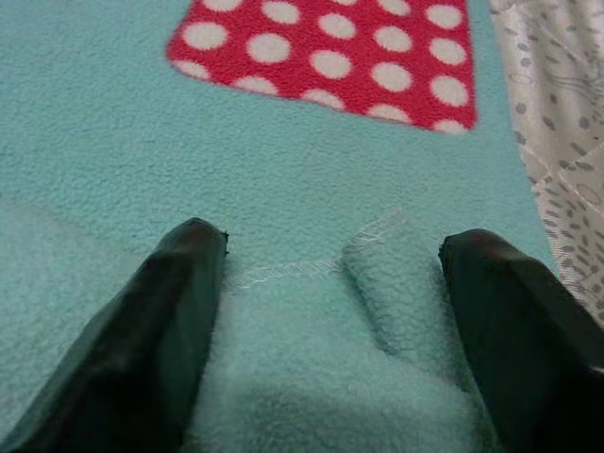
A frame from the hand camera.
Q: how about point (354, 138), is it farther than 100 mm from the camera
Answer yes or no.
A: Yes.
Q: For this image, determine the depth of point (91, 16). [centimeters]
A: Around 14.9 cm.
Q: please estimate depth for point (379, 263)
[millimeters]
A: Around 97 mm.
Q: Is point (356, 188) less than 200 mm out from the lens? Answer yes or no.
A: Yes.
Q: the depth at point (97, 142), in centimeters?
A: Around 11.8 cm.
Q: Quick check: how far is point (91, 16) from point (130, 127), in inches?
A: Around 2.4 in.
